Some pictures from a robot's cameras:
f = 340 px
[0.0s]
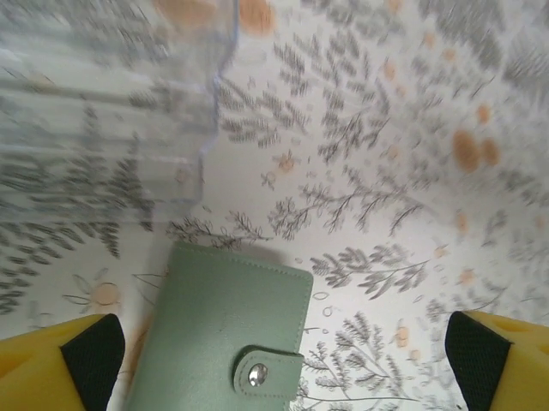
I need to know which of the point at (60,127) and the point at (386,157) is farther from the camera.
the point at (386,157)
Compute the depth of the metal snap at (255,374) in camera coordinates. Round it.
15 cm
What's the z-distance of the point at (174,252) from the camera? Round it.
15 cm
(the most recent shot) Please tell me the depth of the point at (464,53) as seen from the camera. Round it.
32 cm
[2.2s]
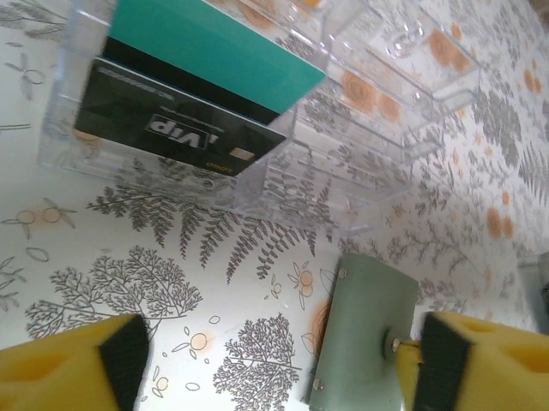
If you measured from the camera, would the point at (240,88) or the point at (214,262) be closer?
the point at (240,88)
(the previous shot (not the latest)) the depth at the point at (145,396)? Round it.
14 cm
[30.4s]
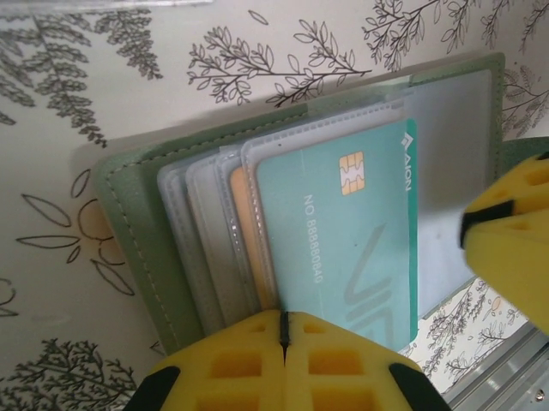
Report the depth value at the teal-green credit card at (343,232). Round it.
10 cm
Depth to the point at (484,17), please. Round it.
13 cm
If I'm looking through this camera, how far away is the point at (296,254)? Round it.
9 cm
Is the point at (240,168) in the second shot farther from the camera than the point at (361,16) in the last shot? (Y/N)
Y
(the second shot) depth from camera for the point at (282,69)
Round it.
15 cm
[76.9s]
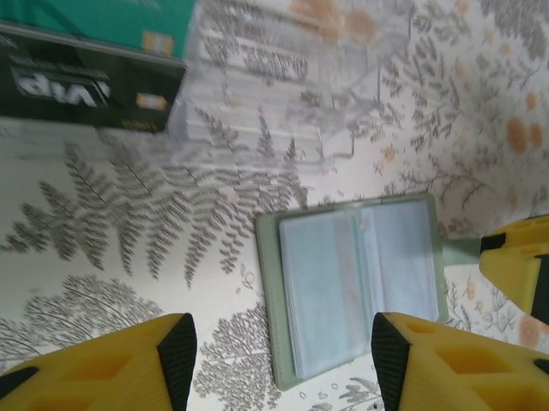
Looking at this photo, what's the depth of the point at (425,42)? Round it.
28 cm
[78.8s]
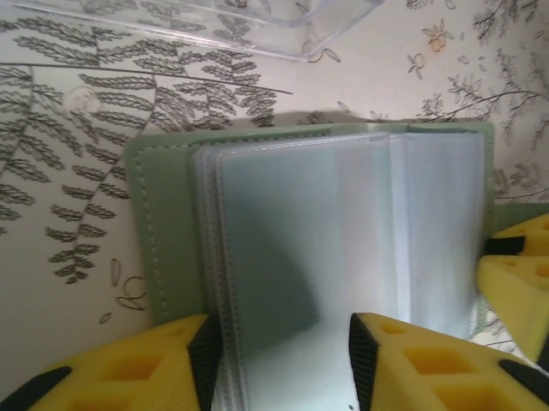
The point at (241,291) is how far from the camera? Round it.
9 cm
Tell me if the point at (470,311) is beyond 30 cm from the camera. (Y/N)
N
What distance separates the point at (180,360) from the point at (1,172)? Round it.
5 cm
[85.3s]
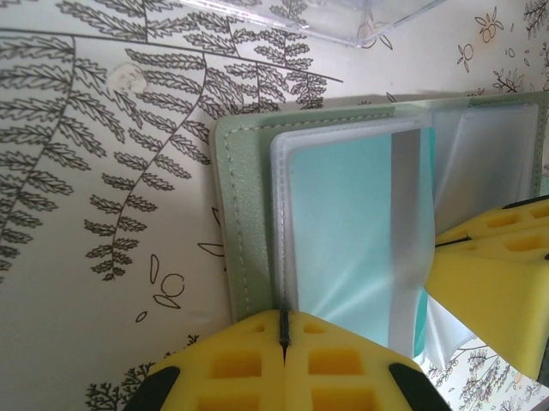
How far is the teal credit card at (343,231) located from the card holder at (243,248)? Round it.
3 cm
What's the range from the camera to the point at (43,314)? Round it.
7 cm
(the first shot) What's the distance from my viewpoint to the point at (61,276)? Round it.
14 cm
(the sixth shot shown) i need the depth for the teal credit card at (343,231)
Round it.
10 cm
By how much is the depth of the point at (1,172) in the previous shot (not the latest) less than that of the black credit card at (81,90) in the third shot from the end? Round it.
6 cm
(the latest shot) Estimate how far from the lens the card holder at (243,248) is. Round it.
8 cm
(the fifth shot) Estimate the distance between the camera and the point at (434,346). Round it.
7 cm
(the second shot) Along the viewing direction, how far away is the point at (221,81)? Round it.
15 cm
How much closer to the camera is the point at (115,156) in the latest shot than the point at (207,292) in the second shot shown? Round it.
12 cm
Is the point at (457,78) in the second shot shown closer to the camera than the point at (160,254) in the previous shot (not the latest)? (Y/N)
N
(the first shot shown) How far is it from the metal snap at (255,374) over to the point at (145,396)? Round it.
5 cm
